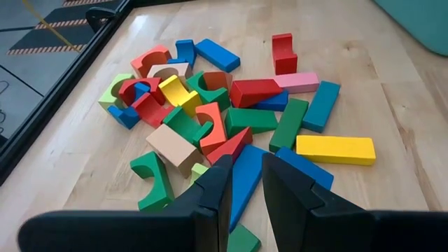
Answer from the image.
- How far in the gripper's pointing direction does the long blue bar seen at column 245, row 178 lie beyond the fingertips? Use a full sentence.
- Depth-wise, along the approach, the long blue bar seen at column 245, row 178 lies in front of the fingers by 10.4 centimetres.
